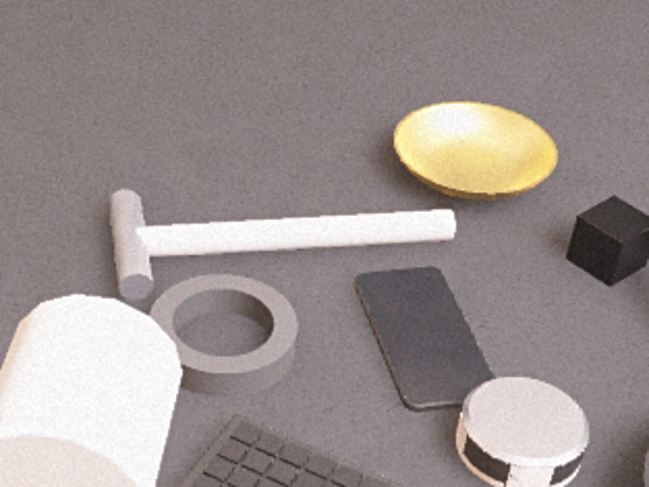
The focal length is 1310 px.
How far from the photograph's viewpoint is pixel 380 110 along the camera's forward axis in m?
1.259

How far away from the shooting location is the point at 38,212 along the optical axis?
109.5 centimetres

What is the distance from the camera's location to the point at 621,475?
0.920 m

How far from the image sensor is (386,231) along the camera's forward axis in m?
1.082

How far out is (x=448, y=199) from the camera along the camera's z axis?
1.156 metres

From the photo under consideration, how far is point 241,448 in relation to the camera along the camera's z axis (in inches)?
34.75
